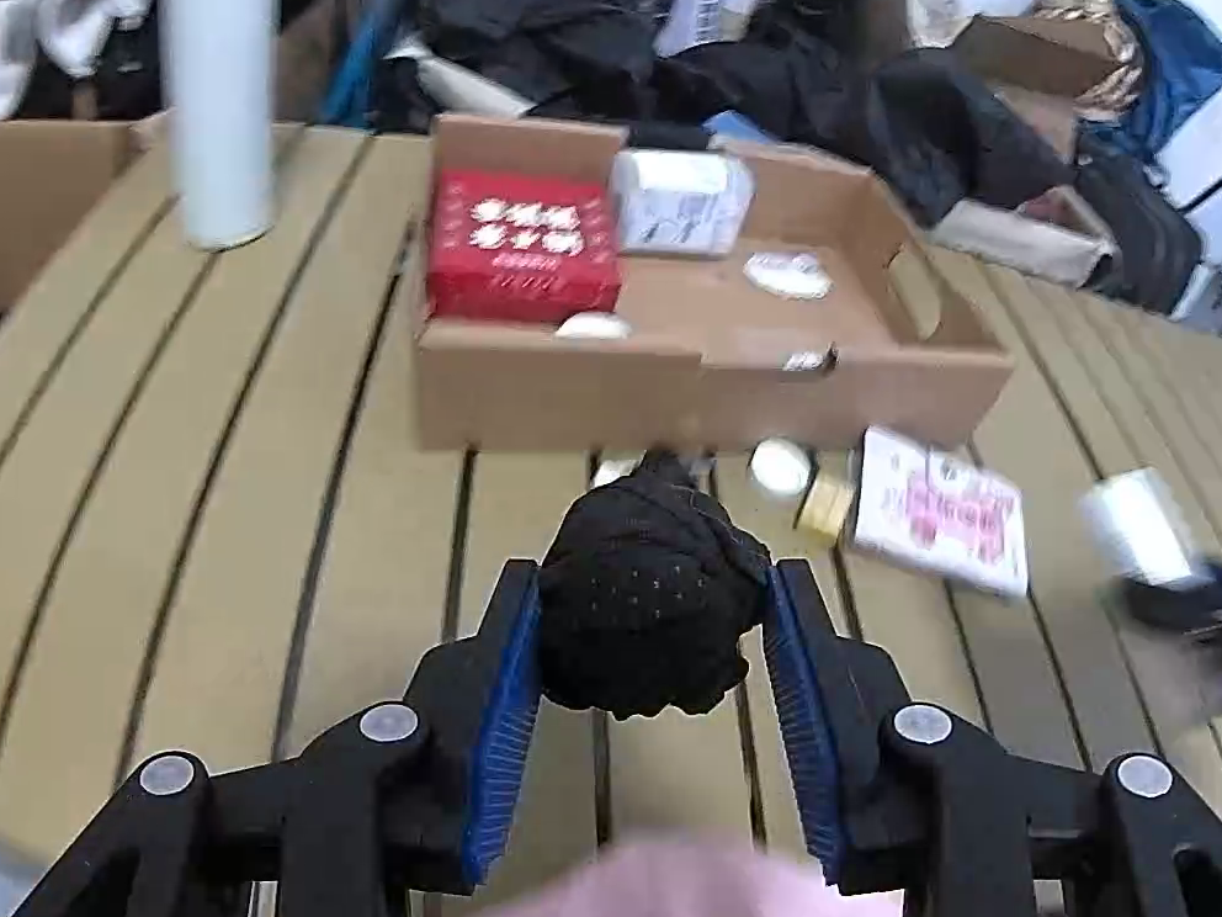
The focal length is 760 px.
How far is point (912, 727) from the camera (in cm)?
7.4
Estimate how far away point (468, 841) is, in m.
0.064
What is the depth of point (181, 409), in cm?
31.6
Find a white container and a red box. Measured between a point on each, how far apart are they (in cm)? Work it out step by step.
White container: pixel (679, 201), depth: about 46.1 cm
Red box: pixel (521, 244), depth: about 41.9 cm
Offset in the image plane: about 9.7 cm
Depth offset = 46.1 - 41.9 = 4.2 cm
Straight-line distance = sqrt(offset in the image plane^2 + depth offset^2) = sqrt(9.7^2 + 4.2^2) = 10.6 cm
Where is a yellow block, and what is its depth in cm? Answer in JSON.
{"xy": [823, 509], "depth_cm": 36.1}
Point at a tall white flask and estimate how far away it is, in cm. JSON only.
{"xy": [219, 59], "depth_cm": 32.6}
